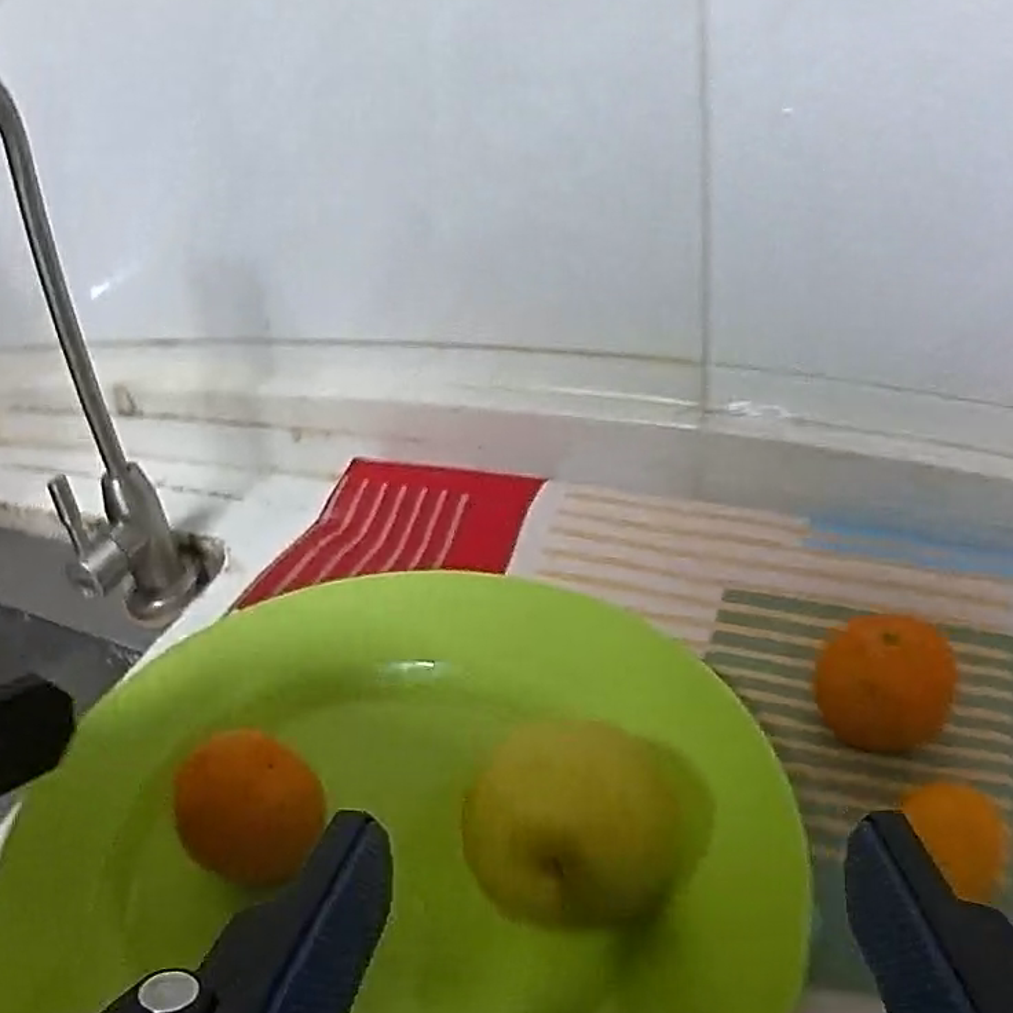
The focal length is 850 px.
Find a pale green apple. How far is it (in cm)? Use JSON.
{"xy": [571, 823], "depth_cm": 17.2}
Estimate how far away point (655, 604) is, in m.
0.285
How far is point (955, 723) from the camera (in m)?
0.241
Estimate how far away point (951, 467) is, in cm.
28.1
